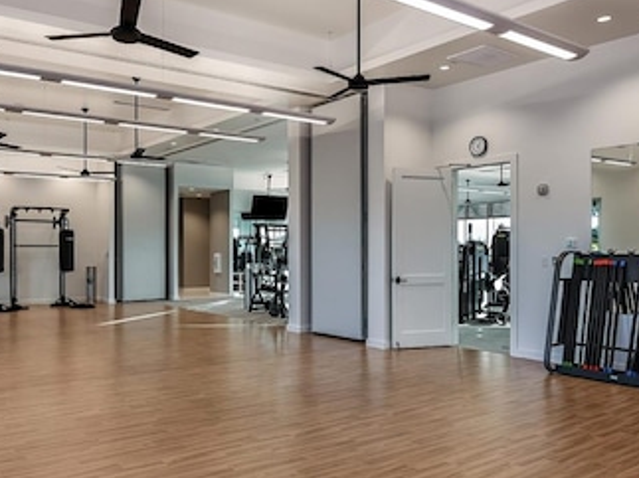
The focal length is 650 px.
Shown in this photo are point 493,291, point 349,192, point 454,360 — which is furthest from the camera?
point 493,291

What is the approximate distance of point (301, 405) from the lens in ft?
16.6

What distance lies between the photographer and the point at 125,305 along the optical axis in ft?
44.4

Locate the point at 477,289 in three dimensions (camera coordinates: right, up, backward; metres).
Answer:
(2.69, -0.88, -11.43)

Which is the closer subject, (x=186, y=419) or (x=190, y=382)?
(x=186, y=419)

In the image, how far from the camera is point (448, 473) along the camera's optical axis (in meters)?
3.61

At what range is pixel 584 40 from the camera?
692cm

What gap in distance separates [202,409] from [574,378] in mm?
3770

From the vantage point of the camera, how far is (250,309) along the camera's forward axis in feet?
42.4

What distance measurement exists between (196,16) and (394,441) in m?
5.19

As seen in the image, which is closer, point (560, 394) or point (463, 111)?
point (560, 394)

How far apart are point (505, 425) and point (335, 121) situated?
5368mm

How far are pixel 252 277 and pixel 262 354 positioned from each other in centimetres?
598

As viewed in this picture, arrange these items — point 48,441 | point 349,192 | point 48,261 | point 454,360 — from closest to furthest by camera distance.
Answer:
point 48,441
point 454,360
point 349,192
point 48,261

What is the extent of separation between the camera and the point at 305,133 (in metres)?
9.52

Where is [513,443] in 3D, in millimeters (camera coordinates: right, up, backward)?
(1220, -1308, -4219)

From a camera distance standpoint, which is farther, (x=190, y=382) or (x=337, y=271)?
(x=337, y=271)

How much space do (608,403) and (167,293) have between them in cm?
1115

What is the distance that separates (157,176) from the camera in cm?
1473

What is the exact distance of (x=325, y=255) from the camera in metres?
9.23

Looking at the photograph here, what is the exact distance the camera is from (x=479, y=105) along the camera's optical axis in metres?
8.15

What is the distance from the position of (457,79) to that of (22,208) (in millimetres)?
9177

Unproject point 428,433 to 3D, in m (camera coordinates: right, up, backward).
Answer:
(0.72, -1.31, -4.39)
